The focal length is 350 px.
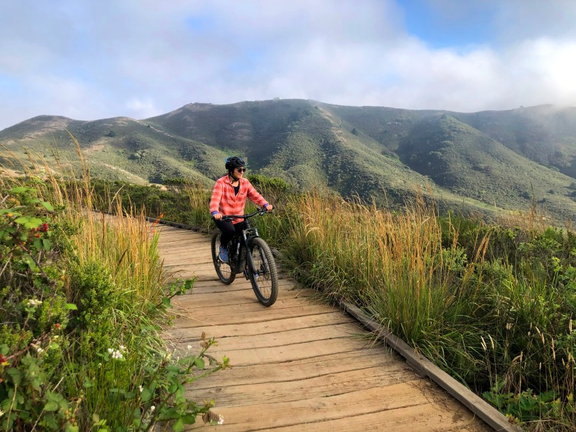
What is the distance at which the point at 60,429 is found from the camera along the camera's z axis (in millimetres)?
1386

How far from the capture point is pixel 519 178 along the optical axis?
221 ft

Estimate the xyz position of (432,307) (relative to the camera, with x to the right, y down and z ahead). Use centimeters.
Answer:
(121, 76, 290)

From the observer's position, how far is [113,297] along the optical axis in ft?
7.44

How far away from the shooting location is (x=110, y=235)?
3568 millimetres

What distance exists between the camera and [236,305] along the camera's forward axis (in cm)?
383

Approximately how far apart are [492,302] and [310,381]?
1783 mm

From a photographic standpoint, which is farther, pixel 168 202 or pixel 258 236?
pixel 168 202

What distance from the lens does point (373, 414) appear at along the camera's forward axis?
2102 mm

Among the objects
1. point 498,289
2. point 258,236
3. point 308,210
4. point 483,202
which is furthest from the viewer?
point 483,202

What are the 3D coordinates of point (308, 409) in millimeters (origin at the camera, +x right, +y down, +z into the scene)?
(124, 1182, 2133)

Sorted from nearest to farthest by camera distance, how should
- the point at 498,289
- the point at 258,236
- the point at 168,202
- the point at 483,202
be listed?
the point at 498,289 → the point at 258,236 → the point at 168,202 → the point at 483,202

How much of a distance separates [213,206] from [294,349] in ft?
6.31

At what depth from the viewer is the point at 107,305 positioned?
7.36ft

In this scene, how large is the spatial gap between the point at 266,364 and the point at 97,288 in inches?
51.7

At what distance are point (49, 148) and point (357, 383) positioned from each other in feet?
10.5

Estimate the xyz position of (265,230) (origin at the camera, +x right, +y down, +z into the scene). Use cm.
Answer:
(-41, 27, 634)

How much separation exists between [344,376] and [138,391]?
1397 mm

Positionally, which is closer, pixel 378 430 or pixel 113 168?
pixel 378 430

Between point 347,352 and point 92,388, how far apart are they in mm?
1853

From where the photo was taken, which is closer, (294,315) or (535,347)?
(535,347)

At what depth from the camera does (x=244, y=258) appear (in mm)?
4242

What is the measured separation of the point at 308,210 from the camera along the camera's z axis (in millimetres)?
5016
